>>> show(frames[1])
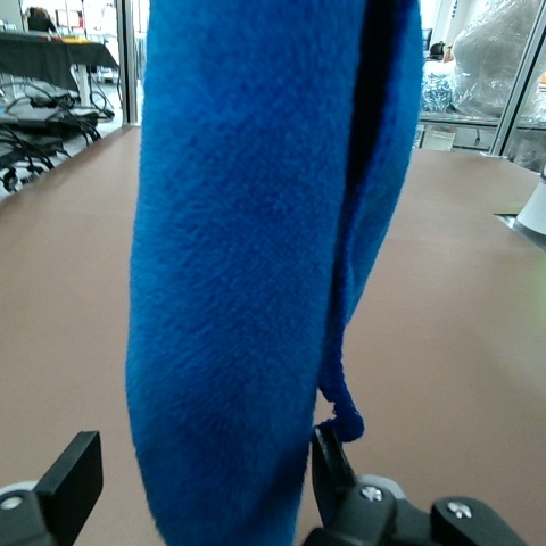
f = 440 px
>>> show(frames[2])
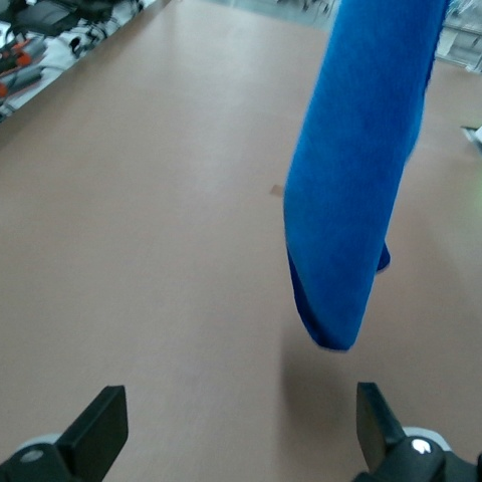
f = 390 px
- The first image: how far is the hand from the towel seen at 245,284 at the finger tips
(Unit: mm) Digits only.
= 93
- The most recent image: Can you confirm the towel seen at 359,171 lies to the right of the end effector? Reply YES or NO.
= YES.
